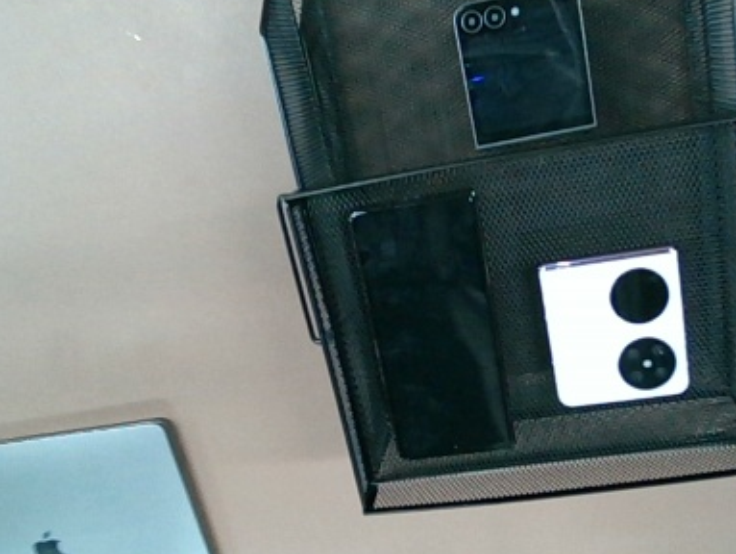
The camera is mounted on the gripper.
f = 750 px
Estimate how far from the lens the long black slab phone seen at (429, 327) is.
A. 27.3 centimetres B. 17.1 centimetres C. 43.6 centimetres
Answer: C. 43.6 centimetres
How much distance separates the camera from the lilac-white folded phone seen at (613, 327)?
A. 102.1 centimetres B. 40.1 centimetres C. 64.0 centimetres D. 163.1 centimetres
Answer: B. 40.1 centimetres
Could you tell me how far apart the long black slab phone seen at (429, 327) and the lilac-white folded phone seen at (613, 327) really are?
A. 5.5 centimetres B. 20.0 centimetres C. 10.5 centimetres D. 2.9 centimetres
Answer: C. 10.5 centimetres
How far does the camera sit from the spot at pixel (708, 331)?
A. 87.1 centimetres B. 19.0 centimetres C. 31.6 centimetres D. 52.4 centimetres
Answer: D. 52.4 centimetres
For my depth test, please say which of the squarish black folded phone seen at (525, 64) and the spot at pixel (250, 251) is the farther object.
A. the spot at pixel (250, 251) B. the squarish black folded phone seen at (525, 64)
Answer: A. the spot at pixel (250, 251)
